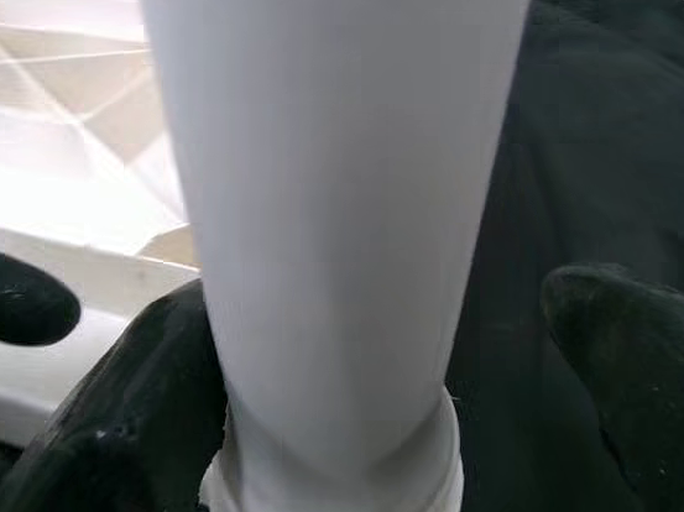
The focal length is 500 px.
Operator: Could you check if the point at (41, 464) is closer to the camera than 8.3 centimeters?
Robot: Yes.
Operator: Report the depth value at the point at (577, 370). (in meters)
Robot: 0.085 meters.
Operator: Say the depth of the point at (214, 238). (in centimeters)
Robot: 5.7 centimeters.
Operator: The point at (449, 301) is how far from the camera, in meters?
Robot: 0.063 meters.
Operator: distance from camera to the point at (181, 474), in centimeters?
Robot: 6.6 centimeters.
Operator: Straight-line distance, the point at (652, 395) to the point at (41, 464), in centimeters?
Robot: 7.7 centimeters.
